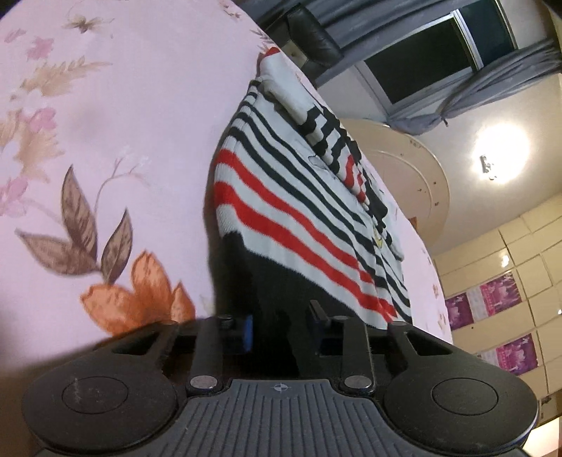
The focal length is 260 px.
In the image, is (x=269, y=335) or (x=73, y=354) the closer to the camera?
(x=73, y=354)

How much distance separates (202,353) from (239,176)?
13.6cm

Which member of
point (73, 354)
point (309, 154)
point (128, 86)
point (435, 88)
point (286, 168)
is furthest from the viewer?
point (435, 88)

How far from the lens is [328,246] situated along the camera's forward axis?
0.253m

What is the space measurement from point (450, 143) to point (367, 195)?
1922 mm

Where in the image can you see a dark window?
[439, 60]

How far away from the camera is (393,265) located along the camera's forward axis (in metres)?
0.464

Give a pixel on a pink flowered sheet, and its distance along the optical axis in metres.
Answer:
(123, 123), 0.118 metres

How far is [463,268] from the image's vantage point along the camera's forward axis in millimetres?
2576

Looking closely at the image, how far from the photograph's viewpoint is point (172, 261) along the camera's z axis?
0.120 meters

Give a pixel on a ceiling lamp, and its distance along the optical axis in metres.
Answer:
(499, 155), 1.727 metres

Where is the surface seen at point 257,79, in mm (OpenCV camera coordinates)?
(-31, -209, 288)

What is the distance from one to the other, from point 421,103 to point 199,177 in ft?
6.841

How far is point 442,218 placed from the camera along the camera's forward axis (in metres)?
2.379

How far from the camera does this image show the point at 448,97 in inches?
57.52

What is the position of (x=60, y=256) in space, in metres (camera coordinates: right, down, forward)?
(-0.083, 0.005, 0.073)

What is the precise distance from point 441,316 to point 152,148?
1007 millimetres

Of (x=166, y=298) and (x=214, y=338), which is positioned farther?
(x=166, y=298)

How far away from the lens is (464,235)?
259.1cm

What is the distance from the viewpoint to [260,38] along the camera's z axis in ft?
1.342
